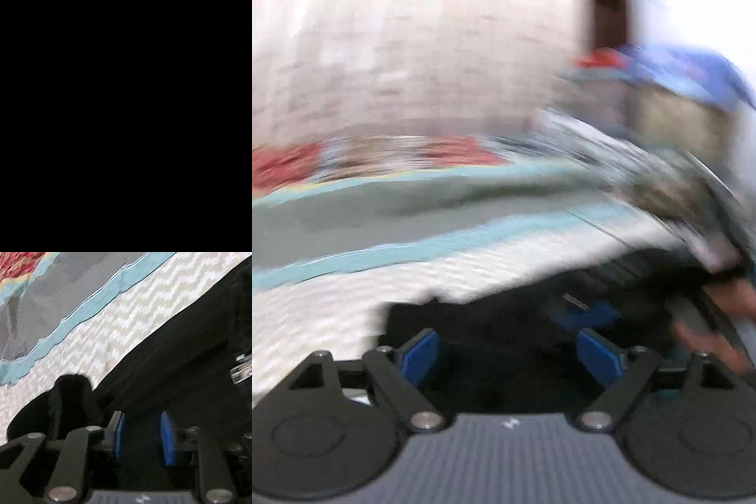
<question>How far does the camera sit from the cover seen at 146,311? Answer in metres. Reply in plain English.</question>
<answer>The cover seen at 146,311 sits about 0.393 metres away.</answer>
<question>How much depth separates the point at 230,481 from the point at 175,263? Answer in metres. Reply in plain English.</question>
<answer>The point at 175,263 sits 0.328 metres further back.</answer>
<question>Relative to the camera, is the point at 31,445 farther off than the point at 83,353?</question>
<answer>no</answer>
